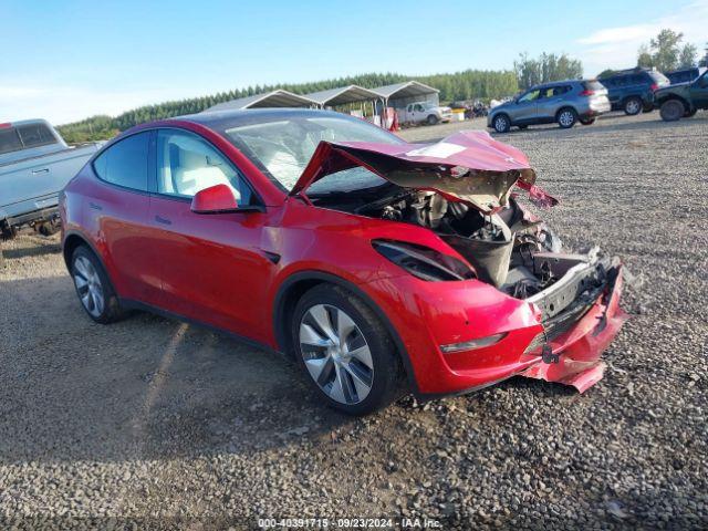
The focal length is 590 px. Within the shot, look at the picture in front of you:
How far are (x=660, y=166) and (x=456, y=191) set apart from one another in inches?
348

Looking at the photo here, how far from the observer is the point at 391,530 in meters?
2.37

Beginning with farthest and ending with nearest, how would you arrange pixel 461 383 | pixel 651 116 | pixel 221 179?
pixel 651 116
pixel 221 179
pixel 461 383

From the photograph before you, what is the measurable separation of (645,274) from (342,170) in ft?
9.94

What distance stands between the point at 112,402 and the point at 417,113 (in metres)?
44.2

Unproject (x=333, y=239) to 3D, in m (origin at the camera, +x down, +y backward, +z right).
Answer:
(-0.13, -2.98, -0.10)

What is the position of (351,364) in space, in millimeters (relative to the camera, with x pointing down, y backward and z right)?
(512, -3041, -14)

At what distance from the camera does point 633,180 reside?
919cm

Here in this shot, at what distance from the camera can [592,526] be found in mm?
2262

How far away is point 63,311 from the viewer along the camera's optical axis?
18.4ft

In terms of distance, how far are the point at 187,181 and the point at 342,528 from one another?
2506mm

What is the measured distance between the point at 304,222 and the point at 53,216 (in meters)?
6.46

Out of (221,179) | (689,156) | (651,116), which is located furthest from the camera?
(651,116)

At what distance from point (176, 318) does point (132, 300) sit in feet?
2.10

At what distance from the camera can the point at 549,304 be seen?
3.04 metres

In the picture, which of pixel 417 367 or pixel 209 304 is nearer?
pixel 417 367

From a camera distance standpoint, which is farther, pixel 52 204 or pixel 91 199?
pixel 52 204

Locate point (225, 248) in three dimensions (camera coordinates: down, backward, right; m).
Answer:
(-0.10, -3.49, -0.76)

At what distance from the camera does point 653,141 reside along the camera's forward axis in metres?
14.1

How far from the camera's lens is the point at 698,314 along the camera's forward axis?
13.2ft

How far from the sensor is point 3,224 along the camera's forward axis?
8016 millimetres

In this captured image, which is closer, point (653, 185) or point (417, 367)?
point (417, 367)

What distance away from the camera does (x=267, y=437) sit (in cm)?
309
